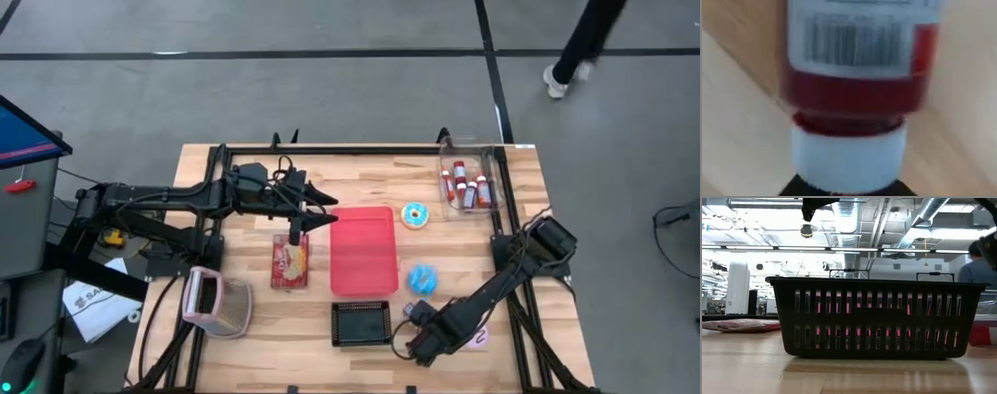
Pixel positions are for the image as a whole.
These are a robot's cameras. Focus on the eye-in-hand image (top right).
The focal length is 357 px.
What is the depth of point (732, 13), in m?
0.098
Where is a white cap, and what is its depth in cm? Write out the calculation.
Pixel: (848, 153)
Edge pixels: (793, 161), (902, 160)
Apparent size = √((902 − 793)² + (161 − 160)²) = 109 px
Actual size ≈ 2.7 cm
Depth = focal length × actual size / apparent size = 357 × 2.7 / 109 = 8.8 cm
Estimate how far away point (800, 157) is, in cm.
8.8
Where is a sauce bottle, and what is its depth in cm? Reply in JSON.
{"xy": [862, 28], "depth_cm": 7.2}
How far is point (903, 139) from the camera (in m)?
0.088
